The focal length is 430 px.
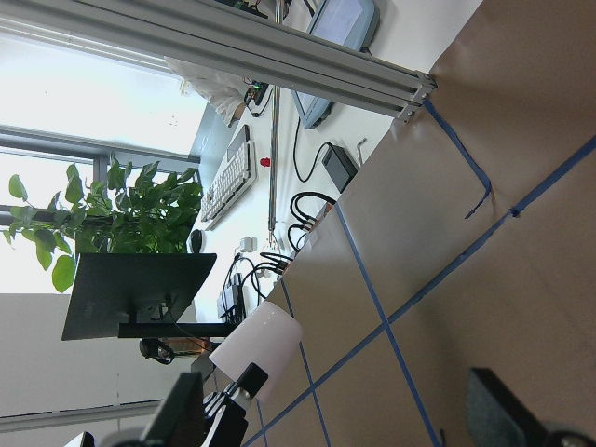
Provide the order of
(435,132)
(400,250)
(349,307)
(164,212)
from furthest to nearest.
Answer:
(164,212) > (349,307) > (400,250) > (435,132)

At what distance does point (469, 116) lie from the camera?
1.747 ft

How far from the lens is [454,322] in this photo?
52.9 cm

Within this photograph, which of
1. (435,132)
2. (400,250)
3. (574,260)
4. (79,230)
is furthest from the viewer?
(79,230)

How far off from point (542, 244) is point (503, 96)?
0.576ft

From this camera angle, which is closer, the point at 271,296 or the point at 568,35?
the point at 568,35

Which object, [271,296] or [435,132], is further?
[271,296]

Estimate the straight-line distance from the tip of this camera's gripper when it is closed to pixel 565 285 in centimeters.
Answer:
35.9

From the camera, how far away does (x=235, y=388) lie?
0.42 m

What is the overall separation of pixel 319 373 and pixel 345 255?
0.725ft

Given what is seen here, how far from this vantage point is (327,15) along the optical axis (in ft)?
3.07

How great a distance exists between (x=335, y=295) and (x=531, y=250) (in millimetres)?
358

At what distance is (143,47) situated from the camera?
1.427 feet

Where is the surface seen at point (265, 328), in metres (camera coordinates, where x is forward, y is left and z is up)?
(0.513, 0.040, -0.124)

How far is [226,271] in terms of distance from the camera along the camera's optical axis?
4.653 feet

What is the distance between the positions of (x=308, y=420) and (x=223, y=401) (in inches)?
17.28

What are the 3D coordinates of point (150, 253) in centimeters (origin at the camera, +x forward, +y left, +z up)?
(101.1, 34.9, -7.1)

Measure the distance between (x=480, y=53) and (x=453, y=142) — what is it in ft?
0.36

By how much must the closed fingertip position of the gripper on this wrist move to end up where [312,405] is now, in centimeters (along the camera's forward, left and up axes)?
(62.5, -1.1, -27.3)

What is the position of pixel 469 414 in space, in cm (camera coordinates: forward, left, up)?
(14.3, -5.6, -6.3)

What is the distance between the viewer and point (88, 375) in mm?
2365

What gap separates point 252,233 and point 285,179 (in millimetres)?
230

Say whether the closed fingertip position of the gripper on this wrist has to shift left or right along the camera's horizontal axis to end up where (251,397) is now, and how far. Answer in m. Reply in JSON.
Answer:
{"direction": "left", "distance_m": 0.059}

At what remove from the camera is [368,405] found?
0.66m

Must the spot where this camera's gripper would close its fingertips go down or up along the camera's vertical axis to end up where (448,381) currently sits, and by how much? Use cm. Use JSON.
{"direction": "down", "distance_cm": 13.6}

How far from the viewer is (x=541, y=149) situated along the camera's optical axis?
0.45 m
